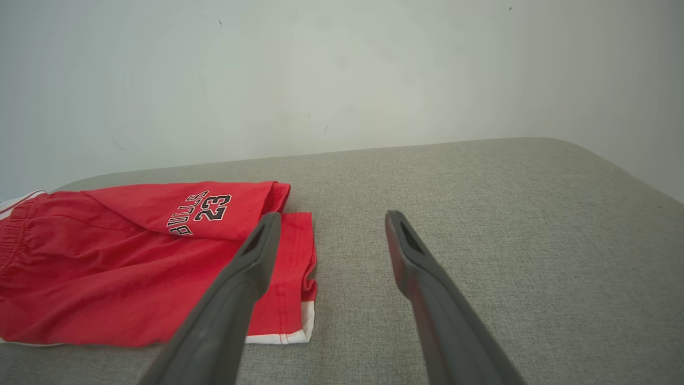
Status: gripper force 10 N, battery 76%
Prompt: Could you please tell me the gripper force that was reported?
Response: The reported gripper force is 10 N.

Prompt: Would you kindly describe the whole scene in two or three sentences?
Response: A grey, fabric-like surface stretches across the view in front of a plain pale wall. On the left lies a partly folded piece of red clothing with white edging and the number 23 on it. Two dark gripper fingers extend into the view from the bottom, and the right side of the surface is empty.

Prompt: How much distance separates the camera from the spot at (404, 194) (cm)? No need to be exact. Number only.
Response: 29

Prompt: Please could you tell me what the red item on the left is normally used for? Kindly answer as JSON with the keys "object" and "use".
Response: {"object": "red garment", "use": "being worn as sports or casual clothing"}

Prompt: In this photo, does the garment @ (123, 278) lie less than 16 centimetres from the point the shot was taken from?
Response: No

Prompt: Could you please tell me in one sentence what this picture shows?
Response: A red garment with white trim lies folded on a grey surface, with two dark gripper fingers reaching in from the bottom of the view.

Prompt: Compute the depth of the spot at (186, 113) in camera coordinates. Measure in cm. No need to be exact. Number only.
Response: 61

Prompt: I'd like the distance from the camera to the spot at (521, 109). Measure in cm. No need to be exact. Number only.
Response: 53

